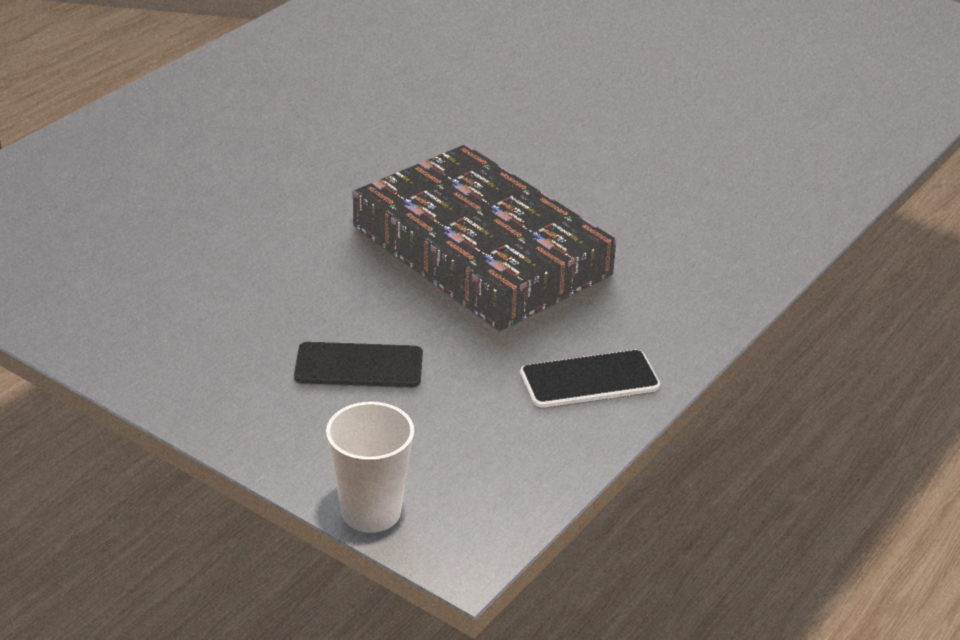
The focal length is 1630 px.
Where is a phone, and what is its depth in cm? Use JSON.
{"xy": [359, 364], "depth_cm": 185.8}
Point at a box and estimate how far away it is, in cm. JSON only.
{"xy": [484, 235], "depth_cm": 199.3}
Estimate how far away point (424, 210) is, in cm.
203.3
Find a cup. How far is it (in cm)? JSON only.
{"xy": [370, 477], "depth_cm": 159.4}
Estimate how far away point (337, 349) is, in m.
1.878
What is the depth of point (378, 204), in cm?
204.1
